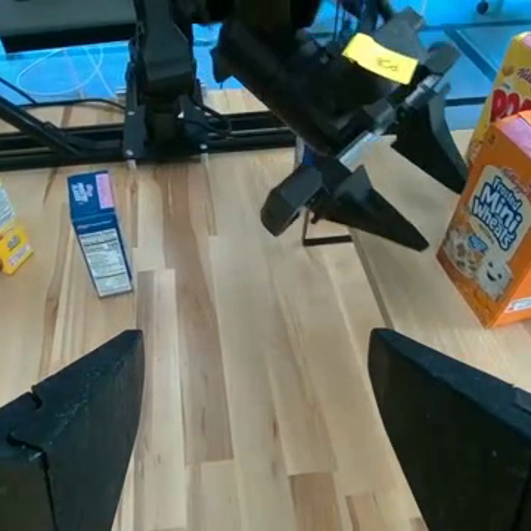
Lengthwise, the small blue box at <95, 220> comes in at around 13.5 cm.
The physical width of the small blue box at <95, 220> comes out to 4.2 cm.
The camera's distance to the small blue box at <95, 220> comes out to 45.8 cm.
